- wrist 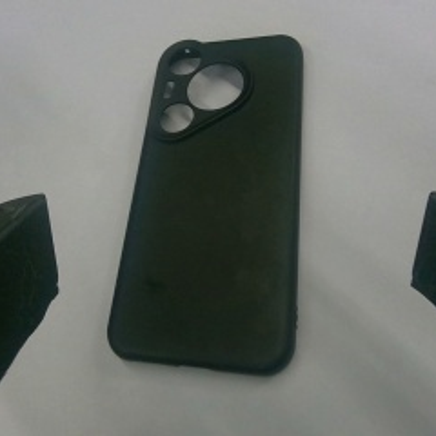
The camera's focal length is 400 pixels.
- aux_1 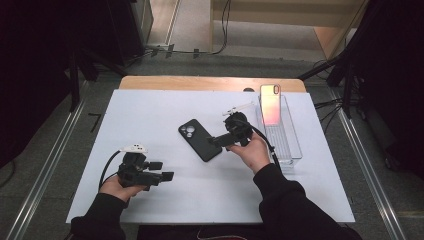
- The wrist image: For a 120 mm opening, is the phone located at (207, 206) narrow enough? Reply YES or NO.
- YES
